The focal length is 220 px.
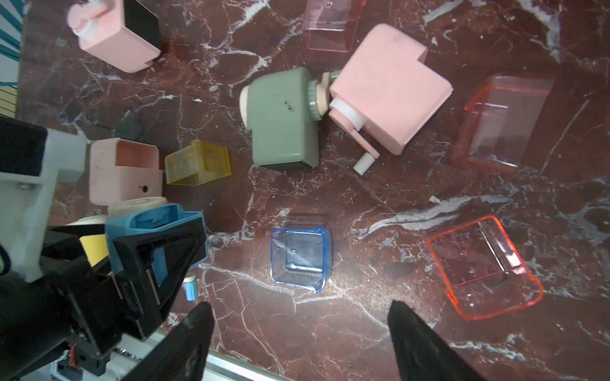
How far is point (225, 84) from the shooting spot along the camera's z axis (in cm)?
27.5

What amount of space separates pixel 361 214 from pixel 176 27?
0.346 meters

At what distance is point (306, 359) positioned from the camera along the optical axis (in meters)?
0.236

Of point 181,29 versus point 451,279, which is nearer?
point 451,279

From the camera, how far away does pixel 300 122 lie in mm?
184

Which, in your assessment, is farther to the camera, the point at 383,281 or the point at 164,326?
the point at 164,326

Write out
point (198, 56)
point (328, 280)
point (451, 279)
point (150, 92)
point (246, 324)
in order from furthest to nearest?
1. point (150, 92)
2. point (198, 56)
3. point (246, 324)
4. point (328, 280)
5. point (451, 279)

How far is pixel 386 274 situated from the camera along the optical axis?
0.703ft

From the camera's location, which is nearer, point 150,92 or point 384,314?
point 384,314

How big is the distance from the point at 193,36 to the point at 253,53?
0.334 feet

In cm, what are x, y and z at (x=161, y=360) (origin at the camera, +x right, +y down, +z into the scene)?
(-4.2, 4.7, 6.4)

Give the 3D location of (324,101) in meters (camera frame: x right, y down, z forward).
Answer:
(0.017, -0.076, 0.199)

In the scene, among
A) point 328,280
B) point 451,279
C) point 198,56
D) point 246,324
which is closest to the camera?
point 451,279

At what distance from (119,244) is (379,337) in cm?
23.3

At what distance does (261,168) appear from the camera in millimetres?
258

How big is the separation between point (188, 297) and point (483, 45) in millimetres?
392

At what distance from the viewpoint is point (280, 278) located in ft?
0.810

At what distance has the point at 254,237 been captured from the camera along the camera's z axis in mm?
258

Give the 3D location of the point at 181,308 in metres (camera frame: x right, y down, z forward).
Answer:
(-0.165, 0.147, 0.287)

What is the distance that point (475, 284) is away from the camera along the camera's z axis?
0.193 meters

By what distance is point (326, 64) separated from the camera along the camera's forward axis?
0.237m

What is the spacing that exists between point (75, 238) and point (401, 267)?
26.8 cm

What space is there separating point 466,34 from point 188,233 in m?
0.305
